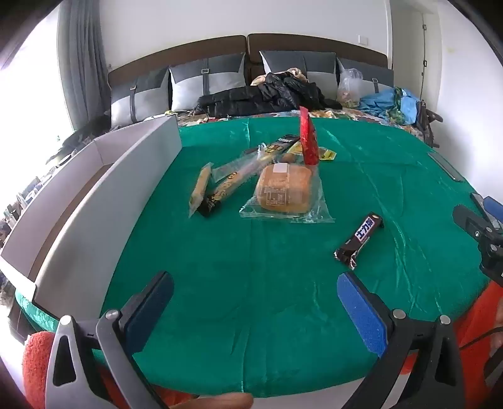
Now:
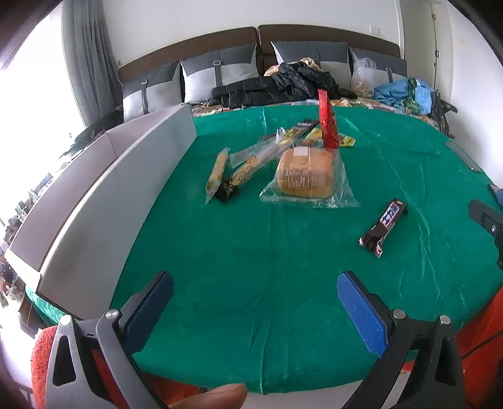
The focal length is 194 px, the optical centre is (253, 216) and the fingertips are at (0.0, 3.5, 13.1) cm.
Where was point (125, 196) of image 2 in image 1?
[113, 209]
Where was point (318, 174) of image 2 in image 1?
[295, 191]
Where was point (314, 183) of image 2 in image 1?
[291, 200]
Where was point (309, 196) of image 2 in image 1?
[286, 212]
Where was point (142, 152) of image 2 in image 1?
[130, 166]
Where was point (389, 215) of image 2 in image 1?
[364, 229]
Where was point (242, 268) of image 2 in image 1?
[223, 279]
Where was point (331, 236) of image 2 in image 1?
[307, 249]
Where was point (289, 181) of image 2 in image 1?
[267, 198]
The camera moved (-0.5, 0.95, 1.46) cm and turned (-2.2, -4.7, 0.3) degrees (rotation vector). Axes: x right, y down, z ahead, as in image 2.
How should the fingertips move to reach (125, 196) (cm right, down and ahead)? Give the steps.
Same point in image 1: (113, 209)
Lens distortion: too large to triangulate
Depth ≈ 22.1 cm
Right of the camera ≈ -17.4 cm
Down from the camera ≈ -2.7 cm
Offset = (right, down, depth) - fingertips = (-17.4, -2.7, 22.1) - (0.0, 3.5, 13.1) = (-17.4, -6.2, 9.0) cm
Between the fingers? no
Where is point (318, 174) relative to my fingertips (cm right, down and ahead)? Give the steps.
Same point in image 1: (295, 191)
Lens distortion: small
Without the rotation = (295, 191) rotated by (2.2, 4.7, -0.3) degrees = (312, 182)
Shift in y = 182 - 174 = 8 px, too small to triangulate
Depth ≈ 21.7 cm
Right of the camera ≈ 7.7 cm
Down from the camera ≈ -4.9 cm
Offset = (right, down, depth) - fingertips = (7.7, -4.9, 21.7) - (0.0, 3.5, 13.1) = (7.7, -8.4, 8.6) cm
Between the fingers? no
